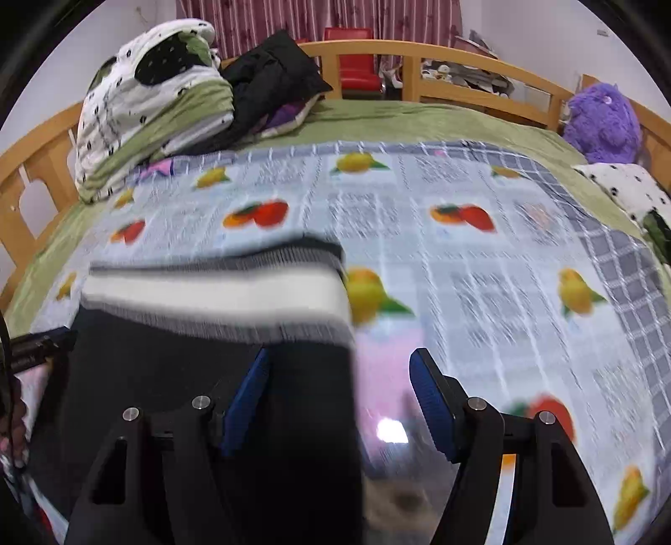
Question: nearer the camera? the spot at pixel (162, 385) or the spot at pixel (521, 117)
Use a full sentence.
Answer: The spot at pixel (162, 385) and the spot at pixel (521, 117) differ in depth, and the closer of them is the spot at pixel (162, 385).

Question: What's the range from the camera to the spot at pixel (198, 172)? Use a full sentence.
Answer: The depth at the spot at pixel (198, 172) is 411 mm.

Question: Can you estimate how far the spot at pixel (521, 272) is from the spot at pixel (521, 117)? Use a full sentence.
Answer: The direct distance between the spot at pixel (521, 117) and the spot at pixel (521, 272) works out to 988 mm.

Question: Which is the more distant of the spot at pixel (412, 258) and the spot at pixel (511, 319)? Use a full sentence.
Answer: Given the spot at pixel (412, 258) and the spot at pixel (511, 319), the farther one from the lens is the spot at pixel (412, 258).

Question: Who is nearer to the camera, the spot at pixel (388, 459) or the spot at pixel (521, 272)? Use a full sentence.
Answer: From the camera's viewpoint, the closer of the spot at pixel (388, 459) and the spot at pixel (521, 272) is the spot at pixel (388, 459).

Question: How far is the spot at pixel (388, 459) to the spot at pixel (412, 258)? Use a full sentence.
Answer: The spot at pixel (412, 258) lies at a distance from the spot at pixel (388, 459) of about 177 mm.

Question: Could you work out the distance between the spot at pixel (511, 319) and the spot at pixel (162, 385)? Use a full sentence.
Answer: The real-world distance between the spot at pixel (511, 319) and the spot at pixel (162, 385) is approximately 261 mm.

